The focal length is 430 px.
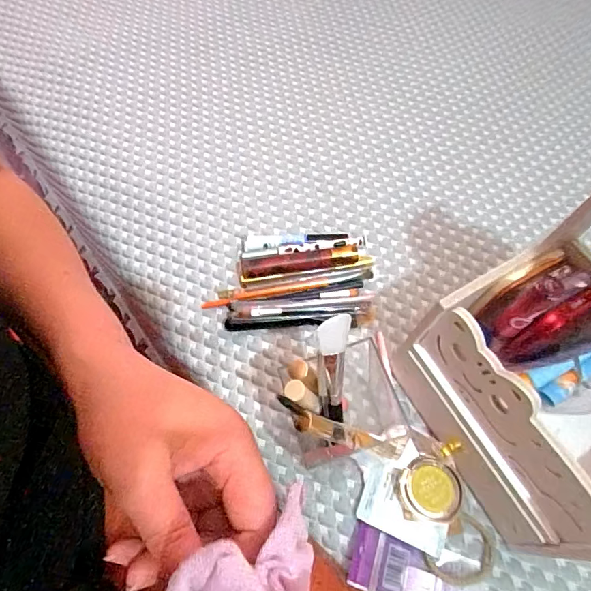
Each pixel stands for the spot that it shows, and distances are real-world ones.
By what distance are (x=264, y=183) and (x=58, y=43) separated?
407mm

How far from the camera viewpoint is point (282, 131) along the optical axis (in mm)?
558

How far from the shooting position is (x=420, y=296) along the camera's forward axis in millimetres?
456

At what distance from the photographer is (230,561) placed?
0.502 ft

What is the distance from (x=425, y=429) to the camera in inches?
15.54

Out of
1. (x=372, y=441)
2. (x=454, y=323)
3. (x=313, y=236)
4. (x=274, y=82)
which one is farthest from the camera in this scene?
(x=274, y=82)

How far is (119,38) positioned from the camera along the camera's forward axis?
2.116 ft

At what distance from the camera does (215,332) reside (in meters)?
0.43

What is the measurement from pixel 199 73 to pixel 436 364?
1.704 feet

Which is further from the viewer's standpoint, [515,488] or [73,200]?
[73,200]

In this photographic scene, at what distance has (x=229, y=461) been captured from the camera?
20.4 cm

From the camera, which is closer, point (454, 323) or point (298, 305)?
point (454, 323)

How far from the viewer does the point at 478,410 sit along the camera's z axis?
0.33m

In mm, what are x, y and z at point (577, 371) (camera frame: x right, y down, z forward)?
(212, 57, 330)

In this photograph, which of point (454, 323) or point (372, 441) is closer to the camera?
point (454, 323)

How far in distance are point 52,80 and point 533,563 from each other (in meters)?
0.77

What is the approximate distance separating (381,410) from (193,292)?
219 mm

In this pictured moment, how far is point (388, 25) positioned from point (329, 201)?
1.363 ft

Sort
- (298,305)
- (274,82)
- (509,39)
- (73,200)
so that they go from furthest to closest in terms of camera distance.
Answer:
(509,39), (274,82), (73,200), (298,305)

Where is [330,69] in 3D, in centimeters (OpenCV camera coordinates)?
(5.2, -33.9, 64.8)

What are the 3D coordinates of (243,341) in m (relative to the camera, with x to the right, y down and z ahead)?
(-0.052, 0.046, 0.428)

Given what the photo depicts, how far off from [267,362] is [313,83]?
1.405 feet

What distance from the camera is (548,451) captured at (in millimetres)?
277
